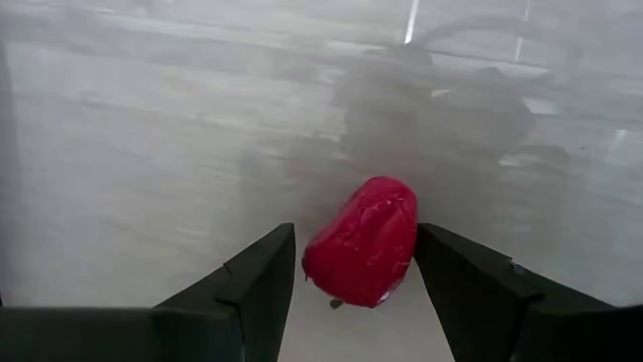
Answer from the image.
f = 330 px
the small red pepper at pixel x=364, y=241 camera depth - 8.7 centimeters.
